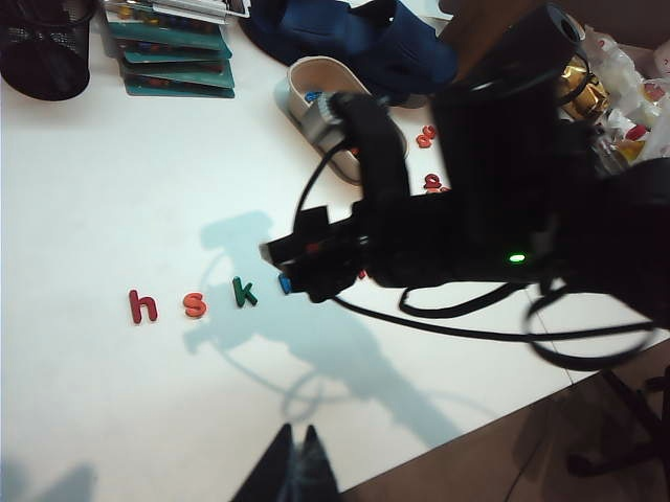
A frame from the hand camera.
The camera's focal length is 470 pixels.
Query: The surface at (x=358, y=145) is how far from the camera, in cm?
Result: 29.8 cm
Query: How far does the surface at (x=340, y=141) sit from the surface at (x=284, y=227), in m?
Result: 0.256 m
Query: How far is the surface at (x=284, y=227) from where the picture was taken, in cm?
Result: 55.7 cm
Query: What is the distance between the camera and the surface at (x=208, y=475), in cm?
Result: 40.6 cm
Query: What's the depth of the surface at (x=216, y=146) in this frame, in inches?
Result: 22.3 in
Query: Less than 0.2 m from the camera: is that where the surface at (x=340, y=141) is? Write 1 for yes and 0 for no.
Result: 0
